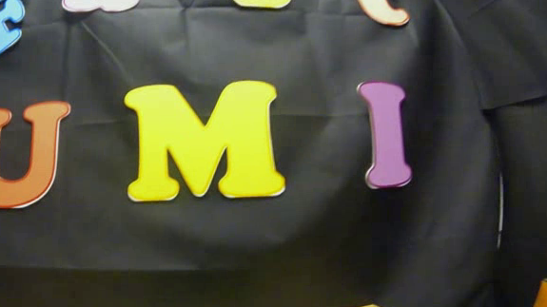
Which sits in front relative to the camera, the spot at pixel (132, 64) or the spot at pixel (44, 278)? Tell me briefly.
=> The spot at pixel (44, 278), it seems.
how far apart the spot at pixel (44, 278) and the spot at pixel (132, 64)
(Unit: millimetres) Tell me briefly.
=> Somewhere around 620 millimeters.
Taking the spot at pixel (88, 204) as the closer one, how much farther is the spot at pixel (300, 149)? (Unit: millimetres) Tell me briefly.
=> The spot at pixel (300, 149) sits 226 millimeters further back.
